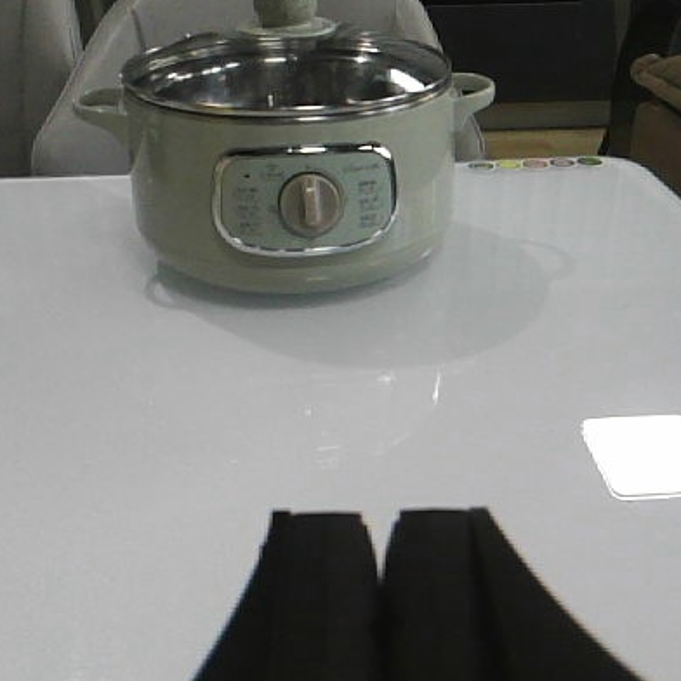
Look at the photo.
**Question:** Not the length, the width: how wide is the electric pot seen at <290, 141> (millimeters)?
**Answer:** About 255 mm.

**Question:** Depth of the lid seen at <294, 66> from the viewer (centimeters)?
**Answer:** About 60.8 cm.

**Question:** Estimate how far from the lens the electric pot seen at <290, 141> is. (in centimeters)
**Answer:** About 53.4 cm.

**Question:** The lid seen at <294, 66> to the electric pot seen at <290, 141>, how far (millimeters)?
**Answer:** About 102 mm.

